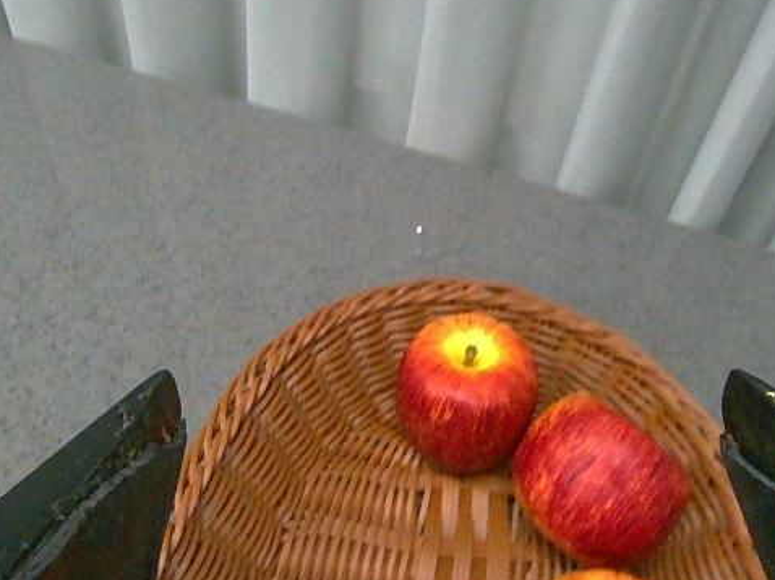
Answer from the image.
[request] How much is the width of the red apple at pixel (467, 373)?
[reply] approximately 6.4 centimeters
